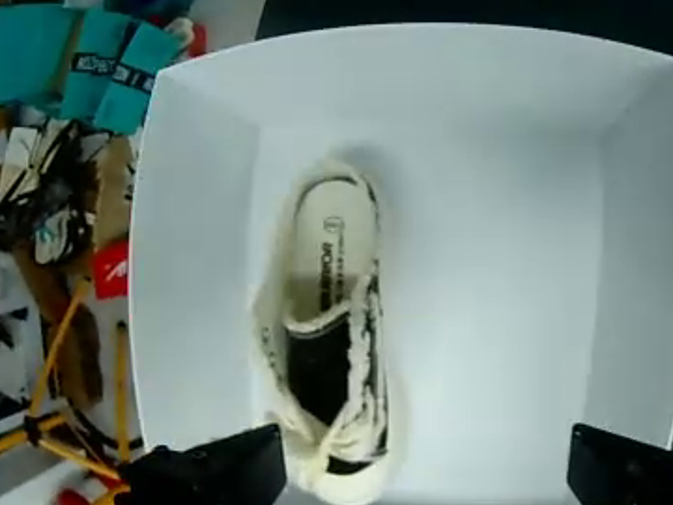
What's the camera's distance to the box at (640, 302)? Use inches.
roughly 7.0 inches

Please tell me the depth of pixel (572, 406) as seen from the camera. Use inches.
roughly 10.0 inches

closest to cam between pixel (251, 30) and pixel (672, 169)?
pixel (672, 169)

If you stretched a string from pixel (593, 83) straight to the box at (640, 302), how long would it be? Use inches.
roughly 5.3 inches

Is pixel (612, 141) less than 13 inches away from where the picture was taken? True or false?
true

